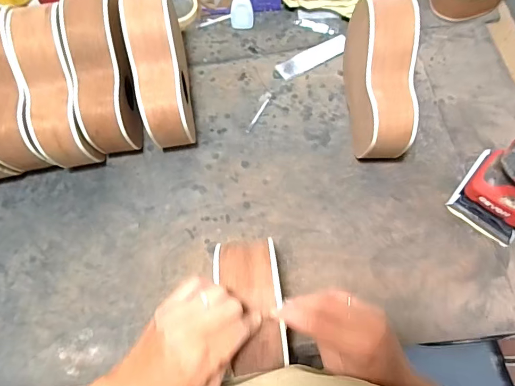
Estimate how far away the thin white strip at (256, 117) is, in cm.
67.2
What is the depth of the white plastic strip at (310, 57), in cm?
71.0
